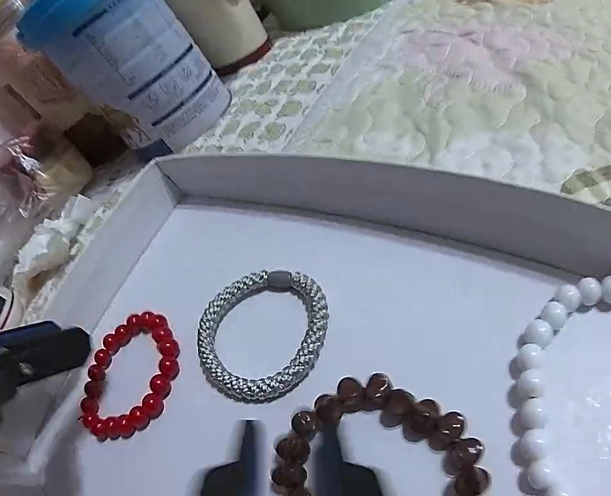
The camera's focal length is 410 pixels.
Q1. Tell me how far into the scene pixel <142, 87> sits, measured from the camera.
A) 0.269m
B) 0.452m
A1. A)

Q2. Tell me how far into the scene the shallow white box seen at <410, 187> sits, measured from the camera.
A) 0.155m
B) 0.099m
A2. A)

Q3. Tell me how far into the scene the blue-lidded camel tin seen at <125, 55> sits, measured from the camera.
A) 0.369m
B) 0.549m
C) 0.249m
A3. C)

